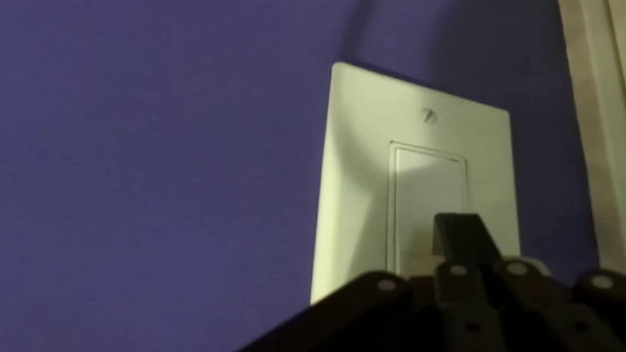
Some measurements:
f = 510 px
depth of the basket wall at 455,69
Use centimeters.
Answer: Can't see any basket wall
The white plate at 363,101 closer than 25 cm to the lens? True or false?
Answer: True
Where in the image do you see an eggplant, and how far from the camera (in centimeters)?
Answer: Not in frame
